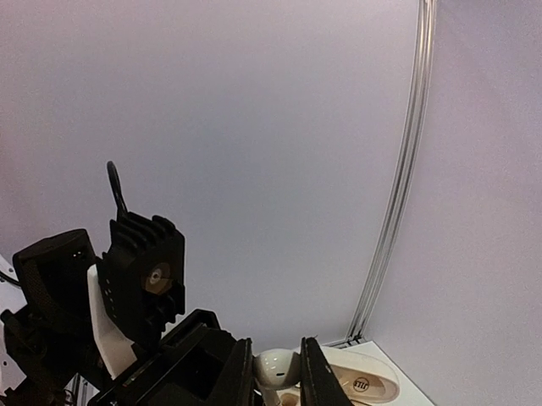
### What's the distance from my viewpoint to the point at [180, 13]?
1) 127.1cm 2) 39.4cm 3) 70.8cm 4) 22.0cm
2

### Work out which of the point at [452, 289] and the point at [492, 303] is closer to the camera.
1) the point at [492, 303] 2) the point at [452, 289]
1

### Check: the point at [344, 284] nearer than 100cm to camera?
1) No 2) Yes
2

